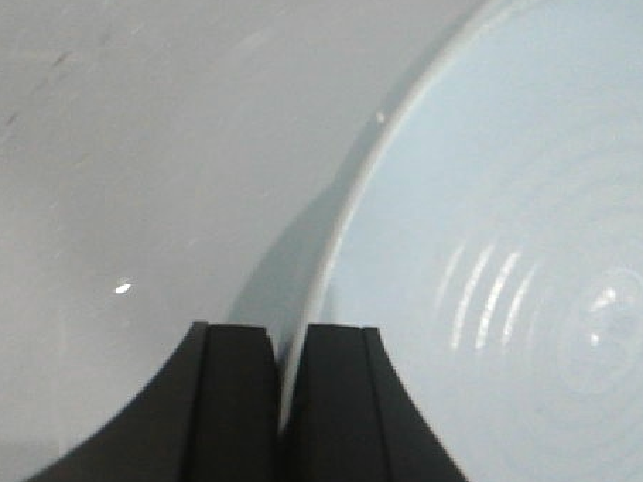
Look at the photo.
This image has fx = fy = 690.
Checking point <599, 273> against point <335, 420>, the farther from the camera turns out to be point <599, 273>.
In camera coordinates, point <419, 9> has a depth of 20.6 centimetres.
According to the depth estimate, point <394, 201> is 14.1 centimetres from the camera.
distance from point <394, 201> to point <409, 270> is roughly 1.5 centimetres
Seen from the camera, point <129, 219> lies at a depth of 18.7 centimetres.
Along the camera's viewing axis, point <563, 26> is 14.4 centimetres out.
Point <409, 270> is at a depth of 14.5 centimetres.
